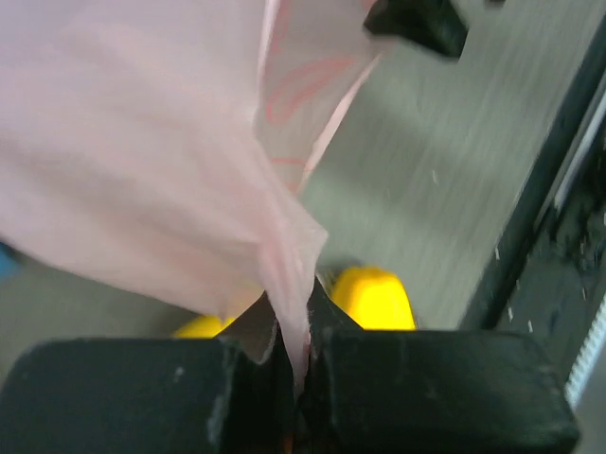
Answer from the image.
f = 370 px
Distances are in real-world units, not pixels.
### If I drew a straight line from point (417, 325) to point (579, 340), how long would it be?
I get 7.7 in.

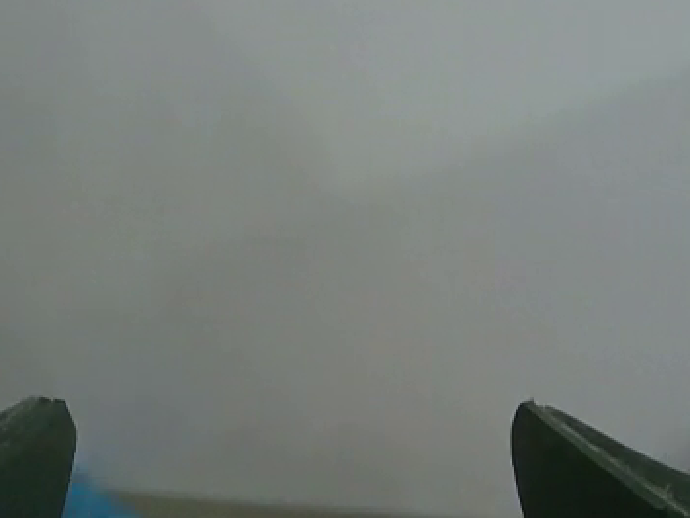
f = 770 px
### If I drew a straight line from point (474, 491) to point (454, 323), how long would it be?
I get 10.7 in.

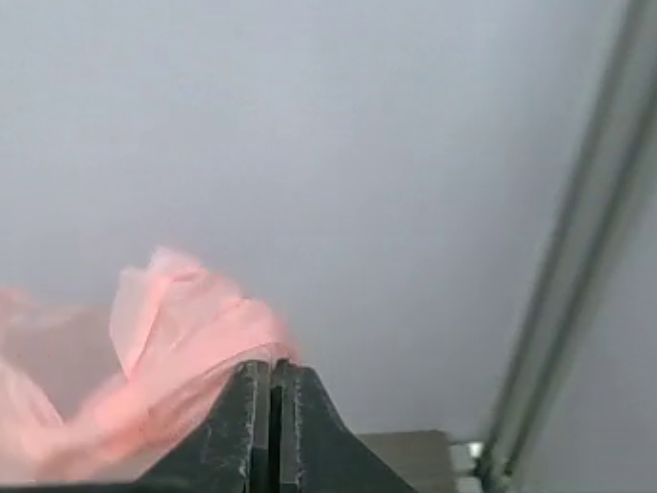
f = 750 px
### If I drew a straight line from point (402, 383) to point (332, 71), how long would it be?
I get 10.5 in.

